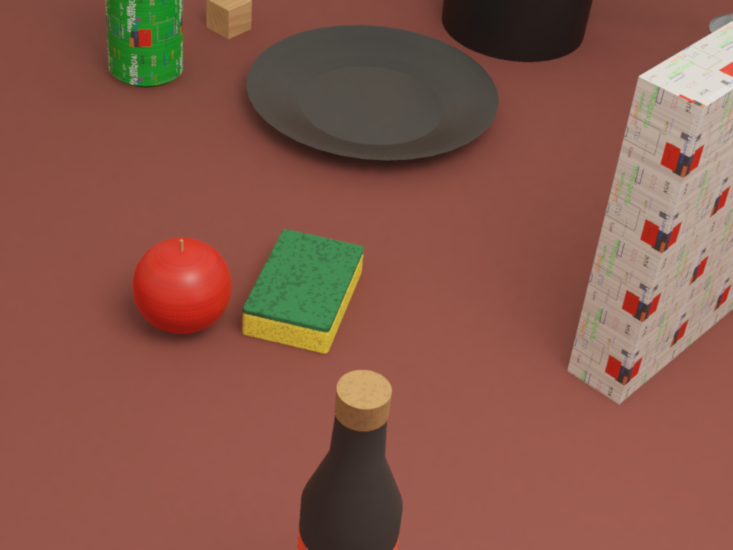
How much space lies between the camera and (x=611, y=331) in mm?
1020

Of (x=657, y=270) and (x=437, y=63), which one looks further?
(x=437, y=63)

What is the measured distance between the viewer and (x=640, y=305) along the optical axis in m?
0.987

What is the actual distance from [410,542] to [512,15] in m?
0.690

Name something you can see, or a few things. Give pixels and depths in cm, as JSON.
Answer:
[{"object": "cube", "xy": [229, 17], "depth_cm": 142.7}, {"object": "sponge", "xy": [303, 291], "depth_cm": 108.1}]

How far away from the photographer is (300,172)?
1.261 m

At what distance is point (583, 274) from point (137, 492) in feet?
1.488

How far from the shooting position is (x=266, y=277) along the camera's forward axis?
1.091m

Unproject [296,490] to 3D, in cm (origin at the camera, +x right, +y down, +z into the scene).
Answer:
(-5.1, 15.6, 95.6)

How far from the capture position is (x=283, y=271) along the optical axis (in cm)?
109.9

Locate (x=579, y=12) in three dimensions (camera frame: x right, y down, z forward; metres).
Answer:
(0.233, -0.287, 1.444)

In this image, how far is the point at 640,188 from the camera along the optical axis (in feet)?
3.082

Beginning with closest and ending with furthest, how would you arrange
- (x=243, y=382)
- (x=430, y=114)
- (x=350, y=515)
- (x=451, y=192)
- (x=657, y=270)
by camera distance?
(x=350, y=515)
(x=657, y=270)
(x=243, y=382)
(x=451, y=192)
(x=430, y=114)

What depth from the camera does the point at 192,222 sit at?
118.8 centimetres

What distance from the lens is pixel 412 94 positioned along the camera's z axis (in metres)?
1.378

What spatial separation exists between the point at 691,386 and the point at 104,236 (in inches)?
20.43

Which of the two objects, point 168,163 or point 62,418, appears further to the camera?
point 168,163

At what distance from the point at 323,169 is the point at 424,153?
0.322 ft
